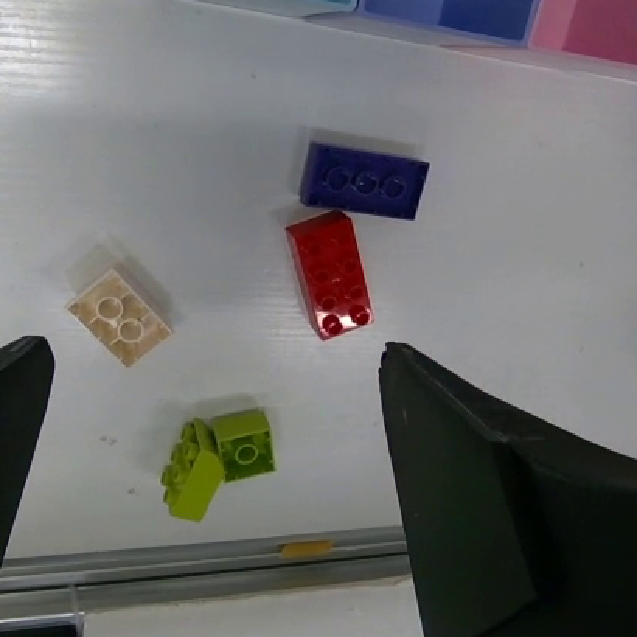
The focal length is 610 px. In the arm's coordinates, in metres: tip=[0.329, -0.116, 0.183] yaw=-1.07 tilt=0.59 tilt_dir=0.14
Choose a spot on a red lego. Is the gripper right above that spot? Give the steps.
Red lego: pixel (323, 241)
Going straight down, the gripper lands at: (146, 208)
Error right in the picture ≈ 0.088 m
Error up in the picture ≈ -0.018 m
Picture right, in the arm's axes = (cos(yaw), sin(yaw)) = (cos(-1.07), sin(-1.07)) = (0.480, -0.877)
Picture up, in the arm's axes = (-sin(yaw), cos(yaw)) = (0.877, 0.480)
Move = error right * picture right + error up * picture up = 0.088 * (0.480, -0.877) + (-0.018) * (0.877, 0.480) = (0.026, -0.086) m
New position = tip + move = (0.329, -0.116) + (0.026, -0.086) = (0.355, -0.202) m
Distance to move = sqrt(0.026^2 + (-0.086)^2) = 0.090 m
Lined up (within 0.02 m)? 0.090 >= 0.02, so no
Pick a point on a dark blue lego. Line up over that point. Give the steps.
Dark blue lego: pixel (348, 179)
Going straight down, the gripper lands at: (146, 208)
Error right in the picture ≈ 0.102 m
Error up in the picture ≈ 0.014 m
Picture right, in the arm's axes = (cos(yaw), sin(yaw)) = (cos(-1.07), sin(-1.07)) = (0.480, -0.877)
Picture up, in the arm's axes = (-sin(yaw), cos(yaw)) = (0.877, 0.480)
Move = error right * picture right + error up * picture up = 0.102 * (0.480, -0.877) + 0.014 * (0.877, 0.480) = (0.061, -0.083) m
New position = tip + move = (0.329, -0.116) + (0.061, -0.083) = (0.390, -0.199) m
Distance to move = sqrt(0.061^2 + (-0.083)^2) = 0.103 m
Lined up before moving (within 0.02 m)? 0.103 >= 0.02, so no
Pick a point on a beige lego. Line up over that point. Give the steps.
Beige lego: pixel (114, 311)
Going straight down, the gripper lands at: (146, 208)
Error right in the picture ≈ -0.019 m
Error up in the picture ≈ -0.048 m
Picture right, in the arm's axes = (cos(yaw), sin(yaw)) = (cos(-1.07), sin(-1.07)) = (0.480, -0.877)
Picture up, in the arm's axes = (-sin(yaw), cos(yaw)) = (0.877, 0.480)
Move = error right * picture right + error up * picture up = -0.019 * (0.480, -0.877) + (-0.048) * (0.877, 0.480) = (-0.051, -0.006) m
New position = tip + move = (0.329, -0.116) + (-0.051, -0.006) = (0.278, -0.122) m
Distance to move = sqrt((-0.051)^2 + (-0.006)^2) = 0.051 m
Lined up before moving (within 0.02 m)? 0.051 >= 0.02, so no
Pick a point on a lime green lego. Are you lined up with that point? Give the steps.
Lime green lego: pixel (193, 474)
Going straight down, the gripper lands at: (146, 208)
Error right in the picture ≈ 0.017 m
Error up in the picture ≈ -0.144 m
Picture right, in the arm's axes = (cos(yaw), sin(yaw)) = (cos(-1.07), sin(-1.07)) = (0.480, -0.877)
Picture up, in the arm's axes = (-sin(yaw), cos(yaw)) = (0.877, 0.480)
Move = error right * picture right + error up * picture up = 0.017 * (0.480, -0.877) + (-0.144) * (0.877, 0.480) = (-0.118, -0.084) m
New position = tip + move = (0.329, -0.116) + (-0.118, -0.084) = (0.211, -0.200) m
Distance to move = sqrt((-0.118)^2 + (-0.084)^2) = 0.145 m
Lined up (within 0.02 m)? 0.145 >= 0.02, so no
